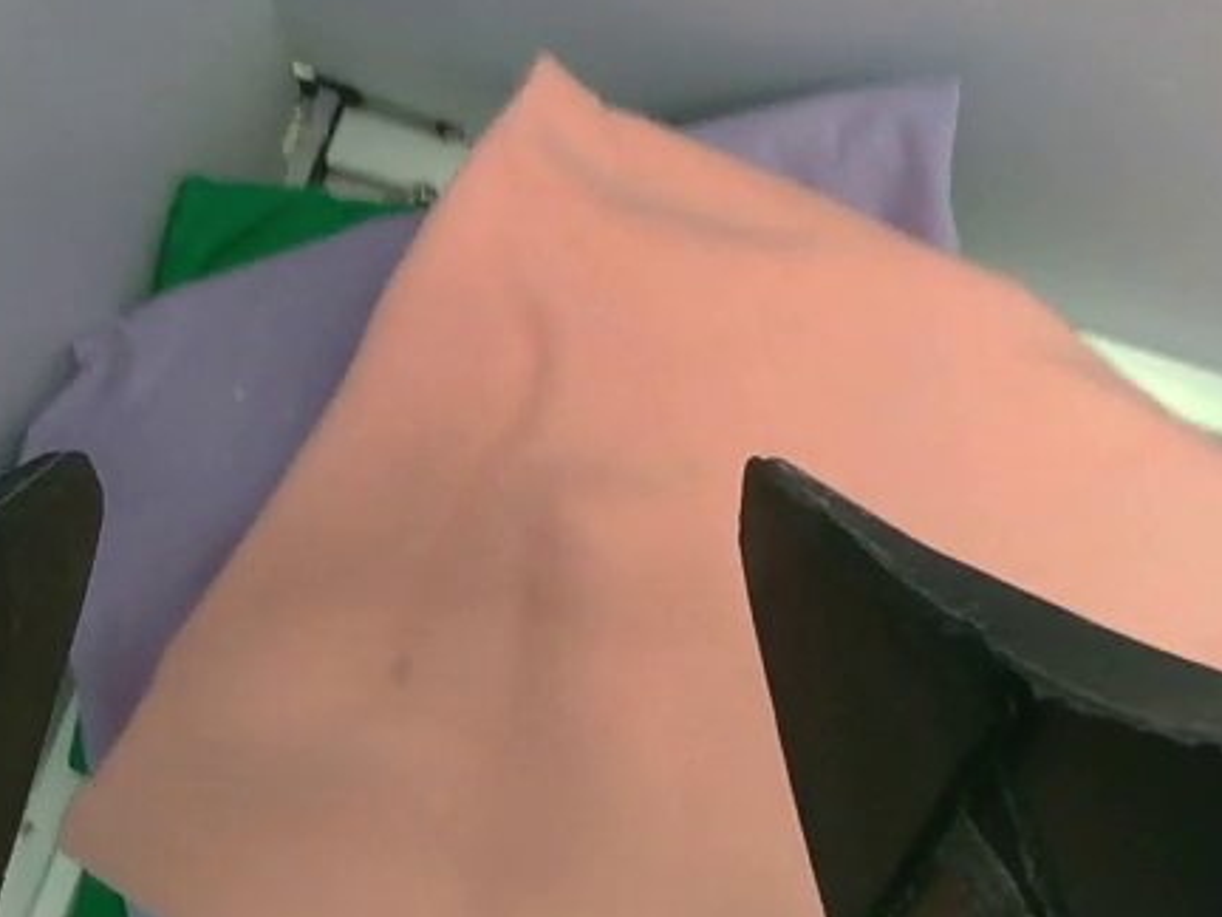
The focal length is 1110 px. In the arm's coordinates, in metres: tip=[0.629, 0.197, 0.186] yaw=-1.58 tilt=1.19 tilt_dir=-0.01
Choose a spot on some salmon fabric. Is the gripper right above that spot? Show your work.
Salmon fabric: pixel (454, 725)
Spot straight below the gripper: (427, 565)
Offset right in the picture ≈ 0.006 m
Offset up in the picture ≈ -0.034 m
Picture right, in the arm's axes = (cos(yaw), sin(yaw)) = (cos(-1.58), sin(-1.58)) = (-0.009, -1.000)
Picture up, in the arm's axes = (-sin(yaw), cos(yaw)) = (1.000, -0.009)
Move = offset right × picture right + offset up × picture up = 0.006 × (-0.009, -1.000) + (-0.034) × (1.000, -0.009) = (-0.034, -0.006) m
Target = tip + move = (0.629, 0.197) + (-0.034, -0.006) = (0.595, 0.191) m
Length of the move = √((-0.034)² + (-0.006)²) = 0.035 m
Lined up (within 0.02 m)? 0.035 ≥ 0.02, so no
